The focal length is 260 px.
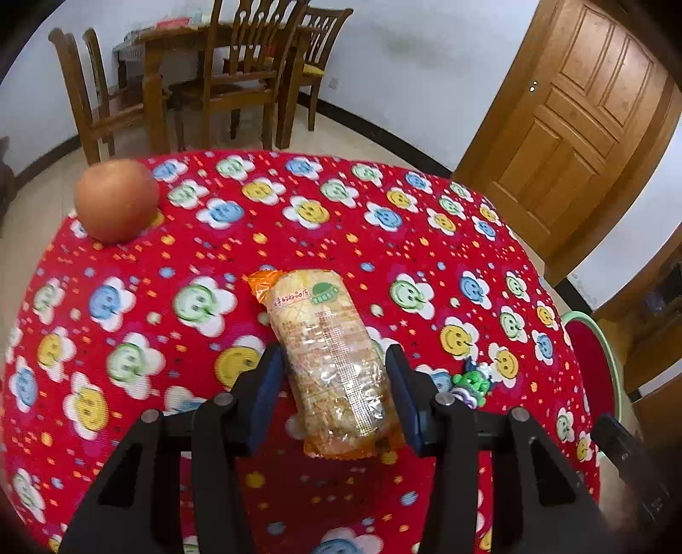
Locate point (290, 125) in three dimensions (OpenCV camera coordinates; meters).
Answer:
(-0.262, -0.856, 1.234)

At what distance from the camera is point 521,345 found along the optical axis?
0.614 ft

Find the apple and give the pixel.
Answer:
[116,206]

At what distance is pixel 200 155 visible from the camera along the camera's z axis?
0.237 metres

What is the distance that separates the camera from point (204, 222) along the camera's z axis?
186mm

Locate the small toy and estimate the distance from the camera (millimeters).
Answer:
(472, 380), 144 millimeters

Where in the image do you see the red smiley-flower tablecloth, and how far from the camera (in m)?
(264, 239), 0.189 m

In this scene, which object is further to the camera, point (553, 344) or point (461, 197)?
point (461, 197)

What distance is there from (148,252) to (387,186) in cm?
24.4

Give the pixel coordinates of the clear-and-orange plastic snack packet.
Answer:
(328, 362)

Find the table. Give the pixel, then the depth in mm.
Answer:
(299, 247), 192 mm

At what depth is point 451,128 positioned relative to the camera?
4.225 feet

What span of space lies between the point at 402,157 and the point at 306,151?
673 millimetres

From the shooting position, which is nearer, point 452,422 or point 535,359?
point 452,422

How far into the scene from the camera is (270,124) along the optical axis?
1067mm

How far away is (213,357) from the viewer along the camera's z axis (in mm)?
131

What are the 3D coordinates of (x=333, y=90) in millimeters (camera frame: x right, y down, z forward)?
(-38, -1485, 1632)

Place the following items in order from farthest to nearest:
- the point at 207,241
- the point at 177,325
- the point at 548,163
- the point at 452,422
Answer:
the point at 548,163 → the point at 207,241 → the point at 177,325 → the point at 452,422

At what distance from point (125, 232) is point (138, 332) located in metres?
0.085

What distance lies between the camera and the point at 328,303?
0.398 ft

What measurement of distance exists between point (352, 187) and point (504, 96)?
143.9 cm

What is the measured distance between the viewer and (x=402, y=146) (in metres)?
1.568
